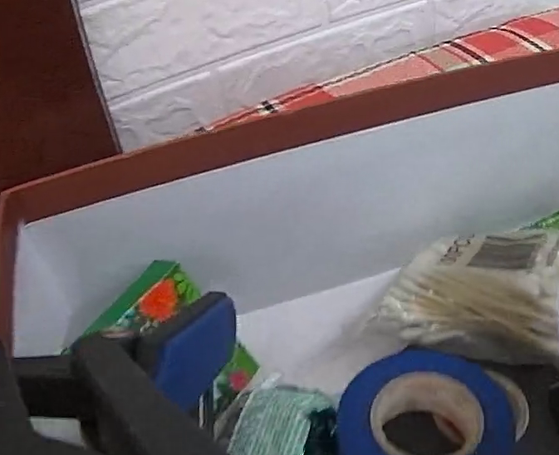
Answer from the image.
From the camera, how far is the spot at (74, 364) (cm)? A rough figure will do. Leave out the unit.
9

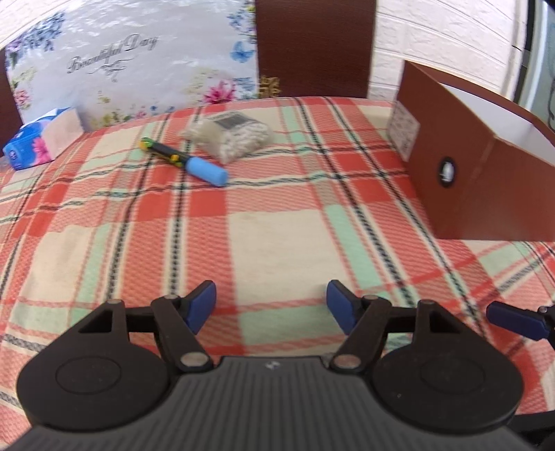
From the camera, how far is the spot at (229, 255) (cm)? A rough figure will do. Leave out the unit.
18

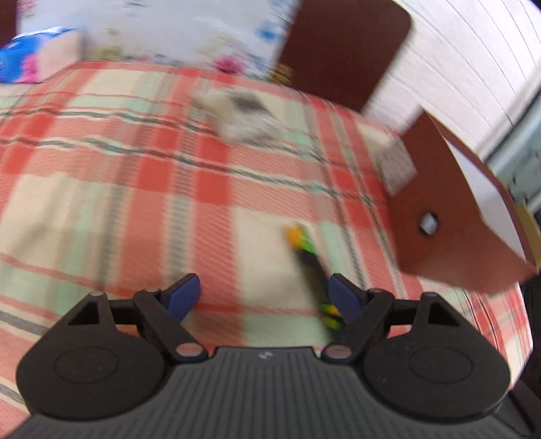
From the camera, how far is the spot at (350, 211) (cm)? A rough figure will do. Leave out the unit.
25

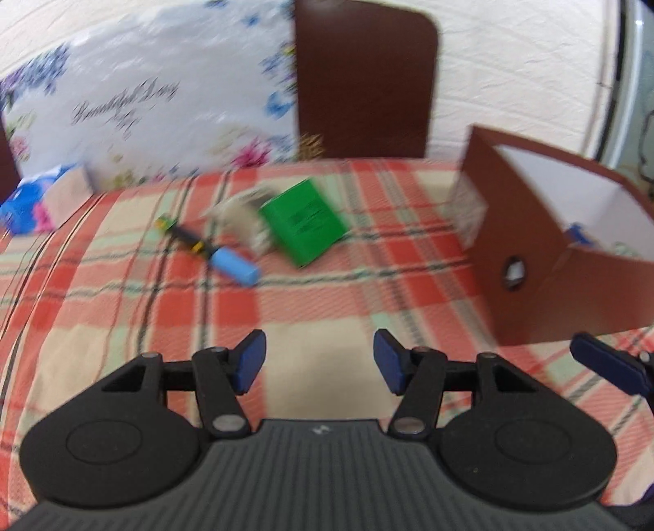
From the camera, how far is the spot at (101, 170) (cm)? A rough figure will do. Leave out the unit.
36

